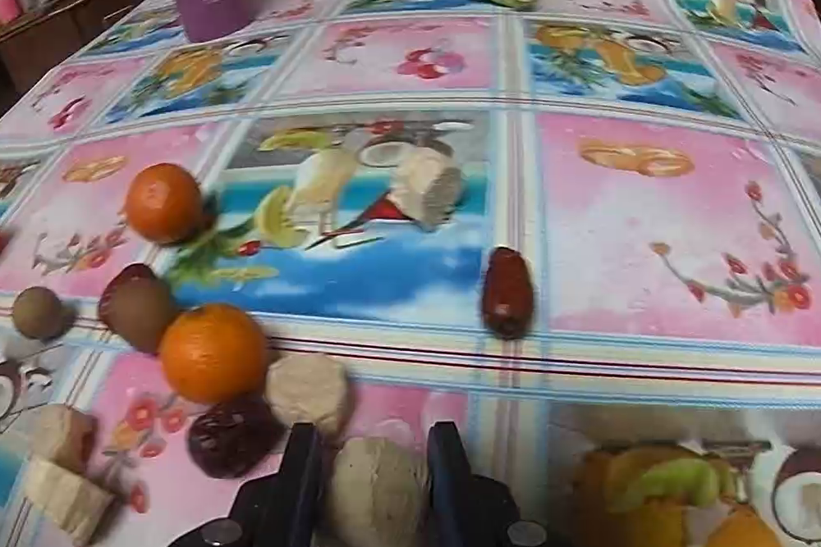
Question: In a swap of the dark red wrinkled date at (233, 437) and the smaller brown round fruit at (38, 312), is the smaller brown round fruit at (38, 312)'s trip across the image toward the right or left?
Answer: right

Question: To slide the brown kiwi-like fruit at (140, 307) until it touches the lone oblong red date at (506, 291), which way, left or right, must the brown kiwi-like fruit at (140, 307) be pushed as seen in the image?
Answer: right

Question: If the image were rotated by four quarter turns, would the smaller brown round fruit at (38, 312) sit on the left or right?
Answer: left

Question: Would turning the camera to the left make the dark red wrinkled date at (233, 437) drift toward the edge of the frame?
Answer: no

Question: If the arms must not cross, with one working from the image's left and the other from its right, which object goes to the left arm, the lone oblong red date at (506, 291) or the brown kiwi-like fruit at (140, 307)?
Answer: the brown kiwi-like fruit

